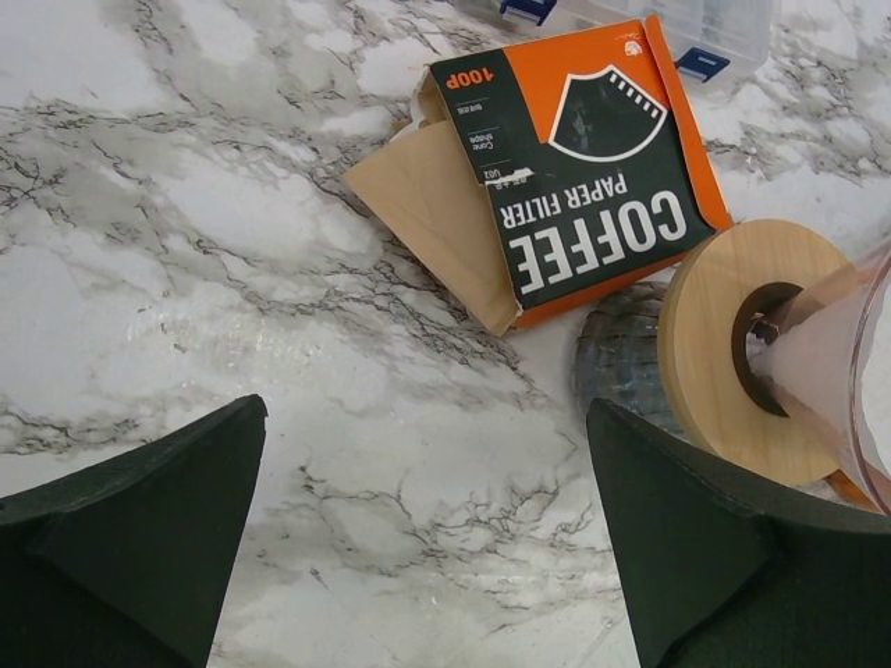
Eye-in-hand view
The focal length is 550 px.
Please say if the box at (552,180) is on the left or right of the tool. Tell me briefly.
Answer: Right, no doubt.
how far do I still have to push forward to be even with the box at (552,180)
Use millimetres. Tell me briefly.
Answer: 160 millimeters forward.
